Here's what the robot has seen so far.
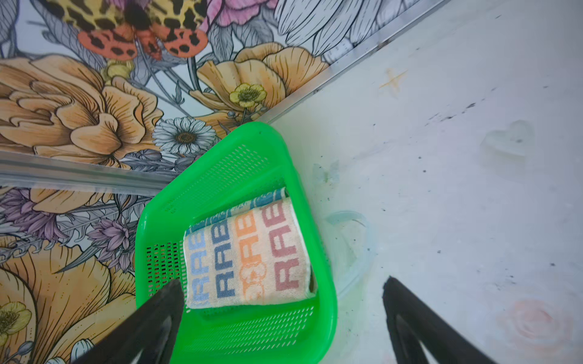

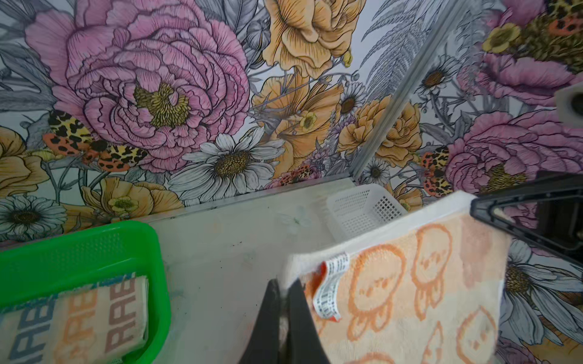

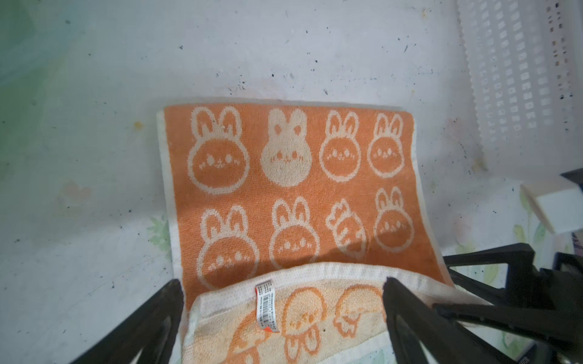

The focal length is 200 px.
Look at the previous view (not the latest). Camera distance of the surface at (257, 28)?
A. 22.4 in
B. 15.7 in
B
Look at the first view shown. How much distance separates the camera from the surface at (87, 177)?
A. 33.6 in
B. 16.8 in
B
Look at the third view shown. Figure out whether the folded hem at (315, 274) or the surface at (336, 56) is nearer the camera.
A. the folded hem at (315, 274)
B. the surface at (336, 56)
A
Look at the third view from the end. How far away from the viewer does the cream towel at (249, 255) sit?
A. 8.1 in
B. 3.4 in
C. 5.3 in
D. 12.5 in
D
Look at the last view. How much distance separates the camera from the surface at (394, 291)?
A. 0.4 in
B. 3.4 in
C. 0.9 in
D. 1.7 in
B
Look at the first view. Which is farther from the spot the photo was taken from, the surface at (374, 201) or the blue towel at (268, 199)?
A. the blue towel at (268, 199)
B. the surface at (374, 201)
A
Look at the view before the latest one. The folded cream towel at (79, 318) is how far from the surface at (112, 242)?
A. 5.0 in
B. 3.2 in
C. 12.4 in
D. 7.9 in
A
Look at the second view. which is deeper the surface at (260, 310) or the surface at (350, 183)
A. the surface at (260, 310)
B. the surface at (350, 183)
B
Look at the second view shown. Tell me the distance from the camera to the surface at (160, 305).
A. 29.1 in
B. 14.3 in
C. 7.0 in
B
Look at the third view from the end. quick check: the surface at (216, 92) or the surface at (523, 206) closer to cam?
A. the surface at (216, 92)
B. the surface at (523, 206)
B
